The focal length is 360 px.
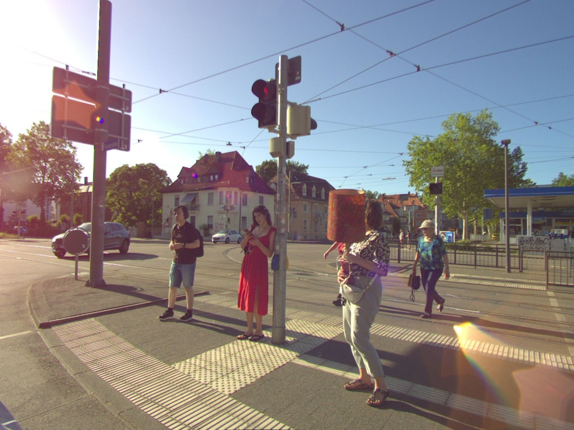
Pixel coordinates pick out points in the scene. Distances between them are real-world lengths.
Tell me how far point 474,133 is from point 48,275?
51.4m

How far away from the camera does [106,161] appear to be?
25.7ft

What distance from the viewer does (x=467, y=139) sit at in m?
47.7

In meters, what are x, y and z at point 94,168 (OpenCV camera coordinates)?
(-4.28, -0.99, 7.66)

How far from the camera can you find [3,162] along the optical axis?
6080 cm

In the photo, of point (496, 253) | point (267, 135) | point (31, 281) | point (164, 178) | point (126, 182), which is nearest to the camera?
point (267, 135)

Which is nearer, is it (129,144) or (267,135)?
(267,135)

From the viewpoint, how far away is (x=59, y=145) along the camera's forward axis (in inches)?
2048

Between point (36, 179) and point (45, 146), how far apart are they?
619 cm

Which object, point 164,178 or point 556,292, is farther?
point 164,178

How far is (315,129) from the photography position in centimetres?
462

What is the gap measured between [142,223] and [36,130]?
20.7 metres

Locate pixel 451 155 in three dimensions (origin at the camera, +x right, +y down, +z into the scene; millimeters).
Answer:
(23524, -8307, 53069)

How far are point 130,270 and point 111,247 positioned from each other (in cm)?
723

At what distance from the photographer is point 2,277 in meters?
9.02

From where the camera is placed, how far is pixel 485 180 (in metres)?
46.2

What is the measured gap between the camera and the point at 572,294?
29.3 feet

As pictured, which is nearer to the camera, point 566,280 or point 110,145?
point 110,145

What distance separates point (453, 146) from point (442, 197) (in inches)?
275

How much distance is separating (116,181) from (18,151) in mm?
15561

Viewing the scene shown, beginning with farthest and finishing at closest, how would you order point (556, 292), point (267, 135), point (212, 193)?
point (212, 193), point (556, 292), point (267, 135)

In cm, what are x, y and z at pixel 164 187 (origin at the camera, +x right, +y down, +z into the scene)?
(-2288, -495, 6530)

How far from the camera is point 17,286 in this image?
25.4 ft
